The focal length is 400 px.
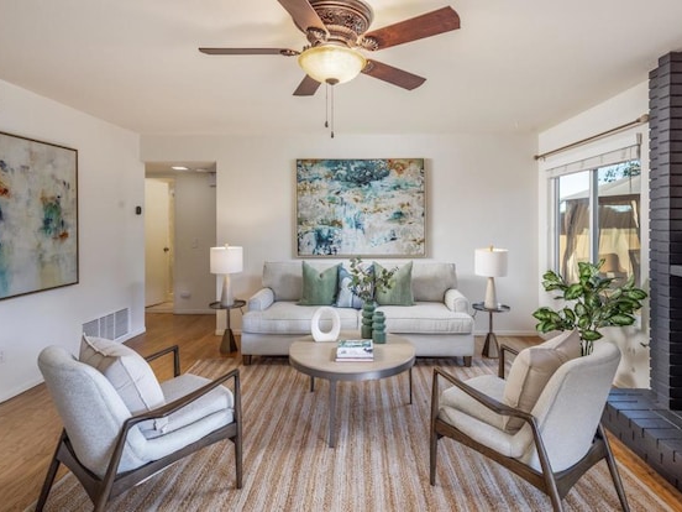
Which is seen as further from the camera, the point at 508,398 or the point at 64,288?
the point at 64,288

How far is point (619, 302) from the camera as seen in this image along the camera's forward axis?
9.10 ft

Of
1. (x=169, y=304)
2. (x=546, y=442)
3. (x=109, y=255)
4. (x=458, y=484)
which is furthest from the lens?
(x=169, y=304)

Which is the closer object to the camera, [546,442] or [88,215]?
[546,442]

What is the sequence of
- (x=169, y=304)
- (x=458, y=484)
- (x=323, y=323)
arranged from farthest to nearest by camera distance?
1. (x=169, y=304)
2. (x=323, y=323)
3. (x=458, y=484)

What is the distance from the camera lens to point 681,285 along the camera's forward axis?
246 centimetres

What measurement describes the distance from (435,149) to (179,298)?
4.39 meters

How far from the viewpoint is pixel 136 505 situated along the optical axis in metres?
1.96

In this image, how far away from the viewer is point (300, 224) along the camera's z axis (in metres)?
4.84

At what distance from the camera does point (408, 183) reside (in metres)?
4.75

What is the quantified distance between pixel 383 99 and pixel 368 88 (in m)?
0.31

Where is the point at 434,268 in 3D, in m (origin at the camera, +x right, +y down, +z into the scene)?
(1.07, 0.15, 4.49)

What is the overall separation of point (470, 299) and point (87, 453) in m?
4.09

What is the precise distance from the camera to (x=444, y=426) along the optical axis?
6.57 ft

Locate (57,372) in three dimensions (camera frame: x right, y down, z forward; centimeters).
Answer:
(-111, 46, 162)

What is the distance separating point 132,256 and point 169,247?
2312mm

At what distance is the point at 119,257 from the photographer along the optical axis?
4.66m

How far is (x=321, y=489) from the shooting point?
2.04 meters

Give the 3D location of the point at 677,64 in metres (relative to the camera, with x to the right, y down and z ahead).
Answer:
(2.16, -1.23, 2.44)

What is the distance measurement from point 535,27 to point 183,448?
284 centimetres

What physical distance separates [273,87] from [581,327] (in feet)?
10.1

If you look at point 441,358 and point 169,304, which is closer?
point 441,358

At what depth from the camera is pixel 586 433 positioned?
1662 mm
